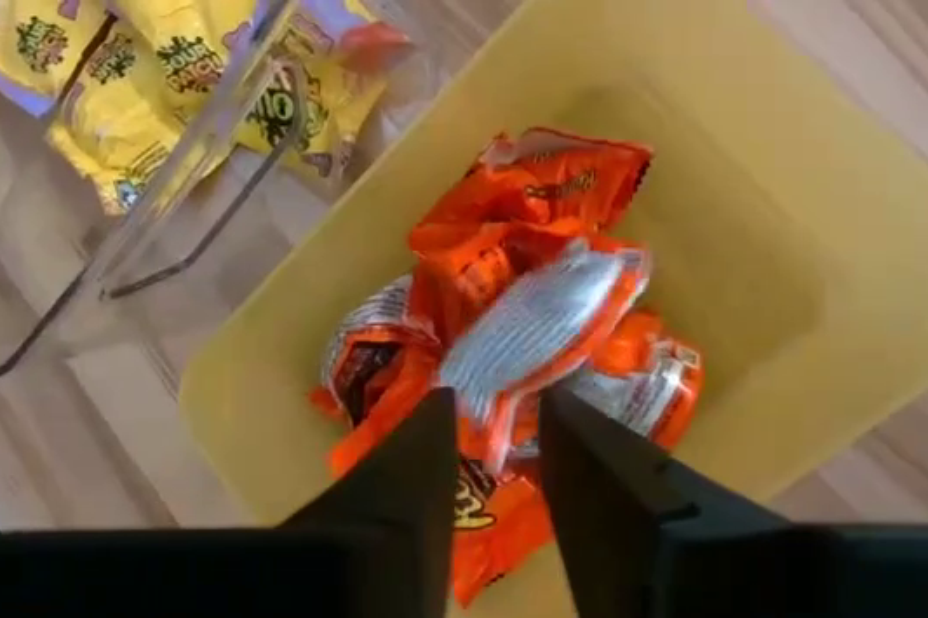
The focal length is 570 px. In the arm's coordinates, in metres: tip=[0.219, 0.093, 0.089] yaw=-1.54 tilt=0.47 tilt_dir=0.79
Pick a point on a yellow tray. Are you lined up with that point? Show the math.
Yellow tray: pixel (826, 251)
Going straight down, the gripper lands at: (543, 380)
Offset right in the picture ≈ 0.079 m
Offset up in the picture ≈ 0.038 m
Picture right, in the arm's axes = (cos(yaw), sin(yaw)) = (cos(-1.54), sin(-1.54)) = (0.031, -1.000)
Picture up, in the arm's axes = (-sin(yaw), cos(yaw)) = (1.000, 0.031)
Move = offset right × picture right + offset up × picture up = 0.079 × (0.031, -1.000) + 0.038 × (1.000, 0.031) = (0.040, -0.078) m
Target = tip + move = (0.219, 0.093) + (0.040, -0.078) = (0.259, 0.015) m
Length of the move = √(0.040² + (-0.078)²) = 0.088 m
Lined up (within 0.02 m)? 0.088 ≥ 0.02, so no
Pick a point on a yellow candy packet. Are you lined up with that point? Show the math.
Yellow candy packet: pixel (28, 35)
Going straight down, the gripper lands at: (543, 380)
Offset right in the picture ≈ -0.238 m
Offset up in the picture ≈ 0.138 m
Picture right, in the arm's axes = (cos(yaw), sin(yaw)) = (cos(-1.54), sin(-1.54)) = (0.031, -1.000)
Picture up, in the arm's axes = (-sin(yaw), cos(yaw)) = (1.000, 0.031)
Move = offset right × picture right + offset up × picture up = -0.238 × (0.031, -1.000) + 0.138 × (1.000, 0.031) = (0.131, 0.242) m
Target = tip + move = (0.219, 0.093) + (0.131, 0.242) = (0.350, 0.335) m
Length of the move = √(0.131² + 0.242²) = 0.275 m
Lined up (within 0.02 m)? 0.275 ≥ 0.02, so no
